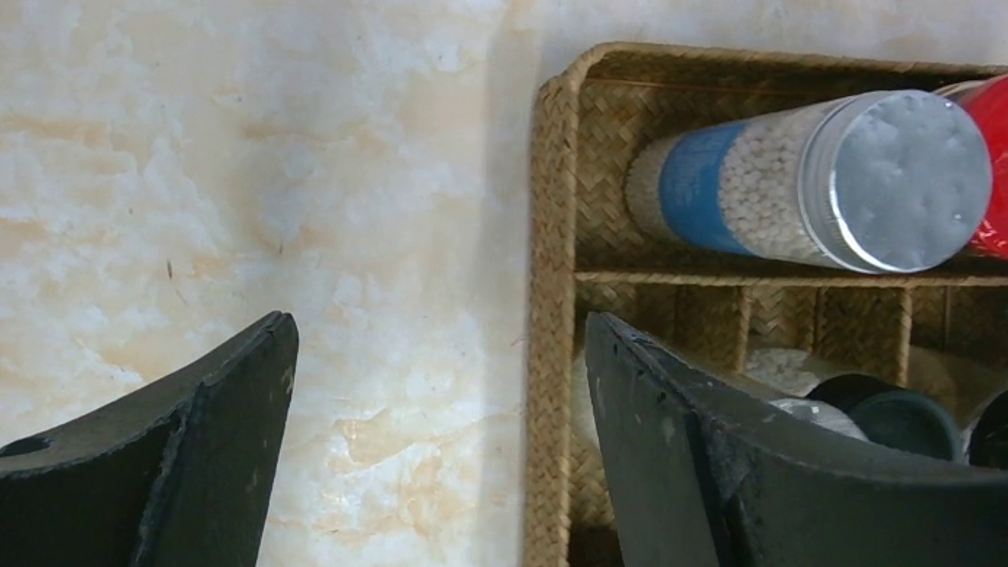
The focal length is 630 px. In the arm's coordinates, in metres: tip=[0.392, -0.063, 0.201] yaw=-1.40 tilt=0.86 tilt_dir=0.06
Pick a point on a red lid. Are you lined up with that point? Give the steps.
Red lid: pixel (1005, 101)
Going straight down, the gripper lands at: (393, 280)
Gap right in the picture ≈ 0.194 m
Gap up in the picture ≈ 0.068 m
Picture right, in the arm's axes = (cos(yaw), sin(yaw)) = (cos(-1.40), sin(-1.40)) = (0.170, -0.985)
Picture up, in the arm's axes = (-sin(yaw), cos(yaw)) = (0.985, 0.170)
Move = gap right × picture right + gap up × picture up = 0.194 × (0.170, -0.985) + 0.068 × (0.985, 0.170) = (0.100, -0.180) m
Target = tip + move = (0.392, -0.063) + (0.100, -0.180) = (0.492, -0.243) m
Distance to move = √(0.100² + (-0.180)²) = 0.206 m
Lined up (within 0.02 m)? 0.206 ≥ 0.02, so no
